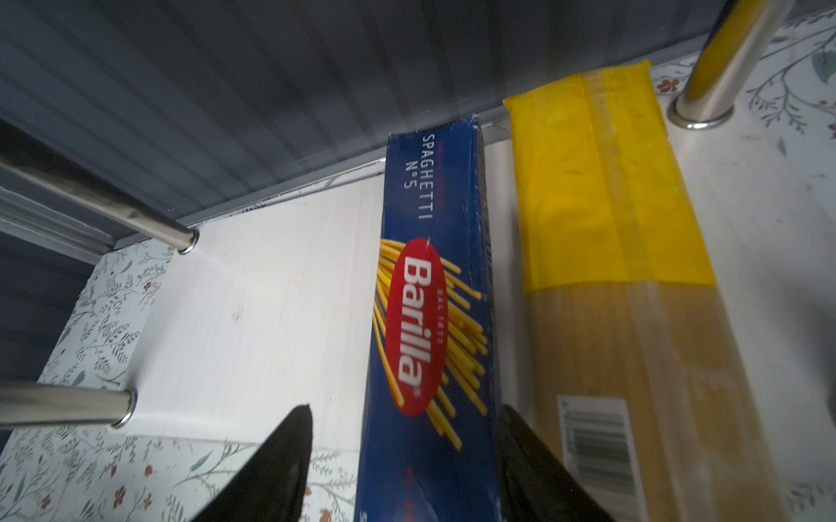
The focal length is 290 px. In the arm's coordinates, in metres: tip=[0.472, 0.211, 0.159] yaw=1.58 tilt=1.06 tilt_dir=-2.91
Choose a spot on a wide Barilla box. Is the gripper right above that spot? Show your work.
Wide Barilla box: at (428, 461)
Spot straight below the gripper: (433, 427)
Gap right in the image ≈ -0.003 m
Gap up in the image ≈ -0.011 m
Image right, in the arm's axes = (cos(yaw), sin(yaw)) = (cos(1.58), sin(1.58)) = (-0.009, 1.000)
Image up, in the arm's axes = (-sin(yaw), cos(yaw)) = (-1.000, -0.009)
Move = gap right × image right + gap up × image up = -0.003 × (-0.009, 1.000) + (-0.011) × (-1.000, -0.009) = (0.011, -0.003) m
Goal = tip + move = (0.472, 0.211) + (0.011, -0.003) = (0.483, 0.208) m
Distance to move = √(0.011² + (-0.003)²) = 0.011 m
Lined up (within 0.02 m)? 0.011 < 0.02, so yes
